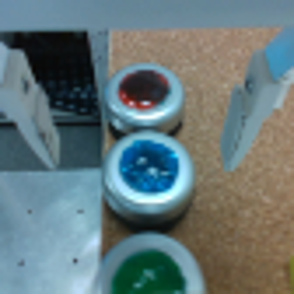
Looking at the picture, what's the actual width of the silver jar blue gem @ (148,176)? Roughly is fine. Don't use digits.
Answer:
Six centimetres
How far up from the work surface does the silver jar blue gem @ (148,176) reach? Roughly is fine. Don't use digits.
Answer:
Five centimetres
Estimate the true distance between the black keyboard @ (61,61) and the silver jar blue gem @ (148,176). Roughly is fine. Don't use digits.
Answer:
One hundred eighty-seven centimetres
